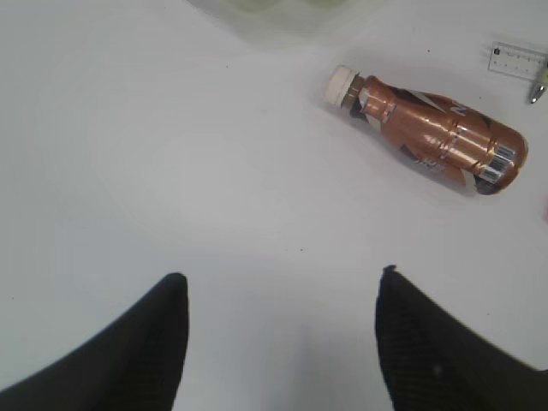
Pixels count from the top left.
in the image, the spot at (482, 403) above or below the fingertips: below
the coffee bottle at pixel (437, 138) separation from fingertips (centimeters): 25.6
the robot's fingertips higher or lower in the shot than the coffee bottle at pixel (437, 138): lower
